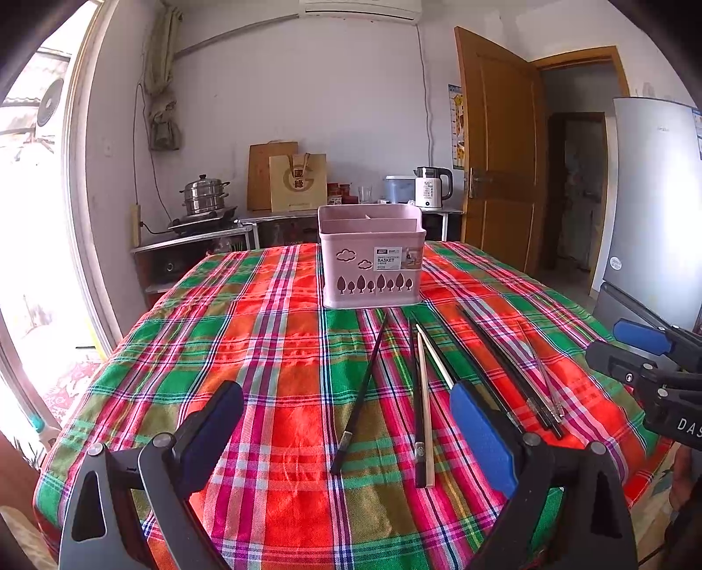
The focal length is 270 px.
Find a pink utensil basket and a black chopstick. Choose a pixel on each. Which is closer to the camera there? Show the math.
Pink utensil basket: pixel (371, 244), depth ≈ 35.2 cm
Black chopstick: pixel (352, 422), depth ≈ 20.7 cm
Compare the depths: 20.7 < 35.2
Closer: black chopstick
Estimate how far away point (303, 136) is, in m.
1.446
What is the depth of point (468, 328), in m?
0.327
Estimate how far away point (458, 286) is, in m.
0.449
